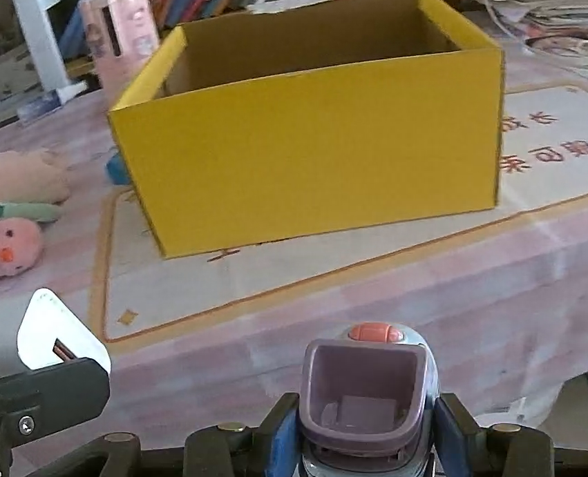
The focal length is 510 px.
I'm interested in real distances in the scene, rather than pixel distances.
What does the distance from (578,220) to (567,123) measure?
155mm

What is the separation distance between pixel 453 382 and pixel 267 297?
0.15 m

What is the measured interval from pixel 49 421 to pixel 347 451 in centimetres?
7.1

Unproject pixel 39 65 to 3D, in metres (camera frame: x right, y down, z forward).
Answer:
(-0.409, -0.277, 0.714)

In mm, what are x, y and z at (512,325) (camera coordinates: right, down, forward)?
(151, 60, 333)

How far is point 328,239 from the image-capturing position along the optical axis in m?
0.35

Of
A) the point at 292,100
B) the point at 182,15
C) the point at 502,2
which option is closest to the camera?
the point at 292,100

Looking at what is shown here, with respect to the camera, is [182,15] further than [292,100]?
Yes

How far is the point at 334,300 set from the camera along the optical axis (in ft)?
0.99

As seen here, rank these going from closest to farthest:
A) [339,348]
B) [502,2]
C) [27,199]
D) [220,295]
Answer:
[339,348] → [220,295] → [27,199] → [502,2]

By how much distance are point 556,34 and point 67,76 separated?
0.73 metres

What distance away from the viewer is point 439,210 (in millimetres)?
341

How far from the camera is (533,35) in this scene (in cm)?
61.8

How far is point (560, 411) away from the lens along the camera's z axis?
955 millimetres

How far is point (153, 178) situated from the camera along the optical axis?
32.3 cm

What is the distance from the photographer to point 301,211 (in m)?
0.34

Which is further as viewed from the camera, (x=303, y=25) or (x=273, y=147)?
(x=303, y=25)

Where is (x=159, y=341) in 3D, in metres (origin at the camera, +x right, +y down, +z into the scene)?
(-0.083, 0.061, 0.303)

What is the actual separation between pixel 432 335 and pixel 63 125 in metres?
0.58

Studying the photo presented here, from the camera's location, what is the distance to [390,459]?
0.11 metres

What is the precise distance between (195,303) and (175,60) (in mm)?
231

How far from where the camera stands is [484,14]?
749mm

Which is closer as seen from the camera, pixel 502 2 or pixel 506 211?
pixel 506 211
